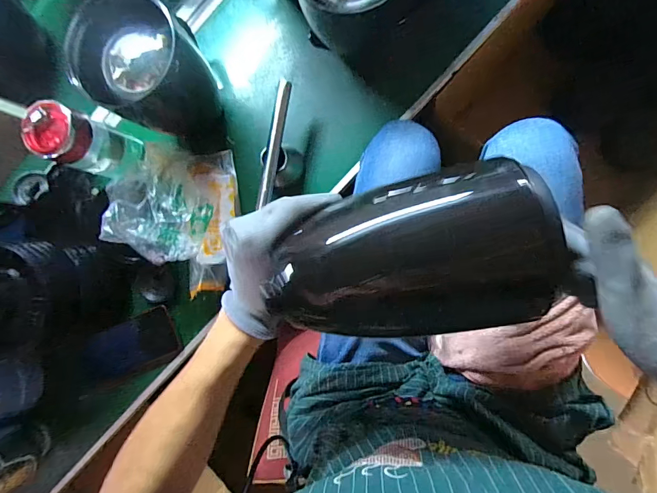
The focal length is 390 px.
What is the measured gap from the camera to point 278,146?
20.82 inches

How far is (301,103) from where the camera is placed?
1.913ft

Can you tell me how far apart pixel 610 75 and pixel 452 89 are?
315mm

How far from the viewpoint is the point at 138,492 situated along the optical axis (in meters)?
0.317

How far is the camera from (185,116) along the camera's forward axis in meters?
0.512

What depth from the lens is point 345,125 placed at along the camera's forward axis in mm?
583

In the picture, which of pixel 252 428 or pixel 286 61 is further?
pixel 252 428

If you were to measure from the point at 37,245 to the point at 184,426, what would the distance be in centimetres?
34.3

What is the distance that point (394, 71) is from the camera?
569mm

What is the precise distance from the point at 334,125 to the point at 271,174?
0.130 metres

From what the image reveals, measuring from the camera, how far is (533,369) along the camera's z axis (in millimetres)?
430

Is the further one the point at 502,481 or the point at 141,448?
the point at 141,448

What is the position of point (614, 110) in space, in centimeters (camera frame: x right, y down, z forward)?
(59.5, -28.3, 82.2)

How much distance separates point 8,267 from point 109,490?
31.3cm

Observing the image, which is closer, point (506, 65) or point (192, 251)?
point (192, 251)

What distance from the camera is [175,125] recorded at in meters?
0.518

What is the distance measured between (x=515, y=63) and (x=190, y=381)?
942 millimetres

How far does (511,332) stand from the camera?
1.459 feet

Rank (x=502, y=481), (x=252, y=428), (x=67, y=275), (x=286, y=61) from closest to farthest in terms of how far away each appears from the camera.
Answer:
(x=502, y=481)
(x=67, y=275)
(x=286, y=61)
(x=252, y=428)

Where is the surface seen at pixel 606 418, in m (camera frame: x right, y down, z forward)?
(0.317, 0.196, 0.450)

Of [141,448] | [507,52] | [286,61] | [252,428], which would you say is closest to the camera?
[141,448]

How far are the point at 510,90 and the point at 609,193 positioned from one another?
321mm

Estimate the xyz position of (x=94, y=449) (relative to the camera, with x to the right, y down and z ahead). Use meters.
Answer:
(-0.367, 0.318, 0.618)
